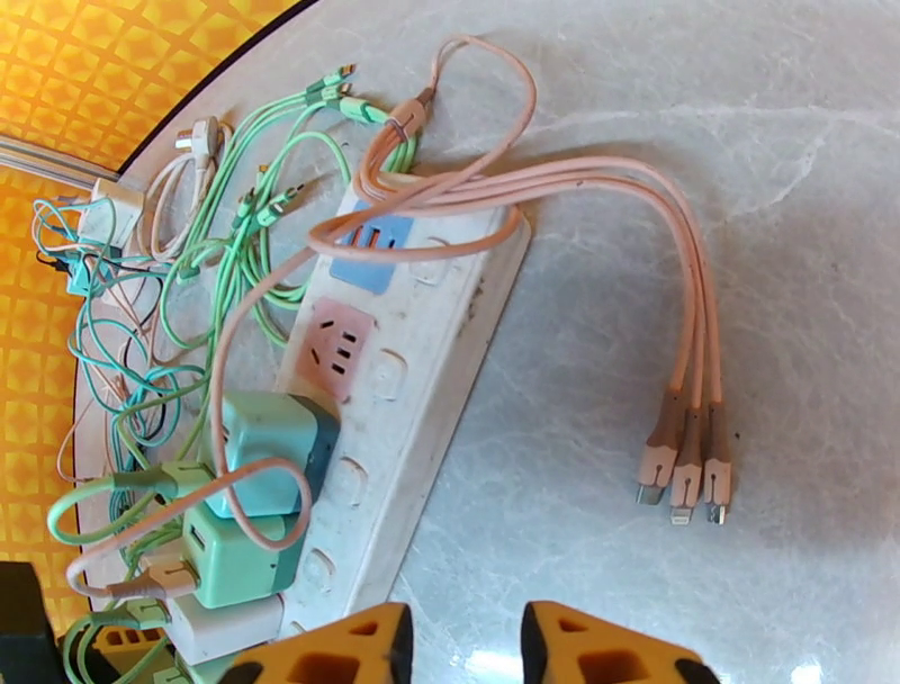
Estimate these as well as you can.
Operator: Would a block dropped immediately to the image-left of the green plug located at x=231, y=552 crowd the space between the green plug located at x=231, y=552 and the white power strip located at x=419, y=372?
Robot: No
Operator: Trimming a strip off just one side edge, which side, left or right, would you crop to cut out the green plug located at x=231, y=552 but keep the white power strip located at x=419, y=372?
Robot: Left
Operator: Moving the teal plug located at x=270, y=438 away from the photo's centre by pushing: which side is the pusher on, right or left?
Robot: Right
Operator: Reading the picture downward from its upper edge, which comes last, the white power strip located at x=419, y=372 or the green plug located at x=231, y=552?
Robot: The green plug
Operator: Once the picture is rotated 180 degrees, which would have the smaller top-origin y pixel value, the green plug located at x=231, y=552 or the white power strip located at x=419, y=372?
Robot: The green plug
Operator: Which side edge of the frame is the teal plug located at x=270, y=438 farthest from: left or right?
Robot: Right
